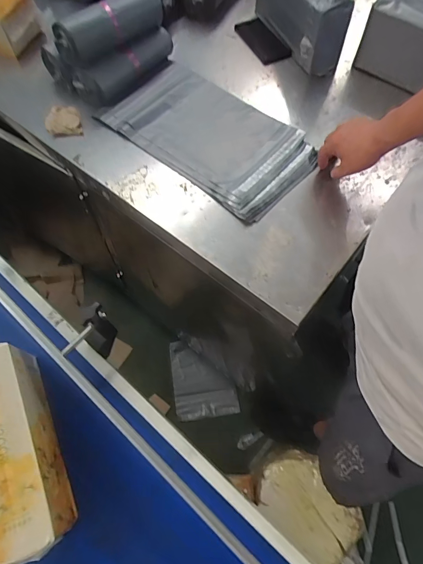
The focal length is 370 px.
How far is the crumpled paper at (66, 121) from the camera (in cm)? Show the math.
Edges: (44, 121), (81, 121)
Actual size ≈ 8.0 cm
Apparent size = 81 - 44 = 37 px
Depth = focal length · actual size / apparent size = 370 · 8.0 / 37 = 80.0 cm
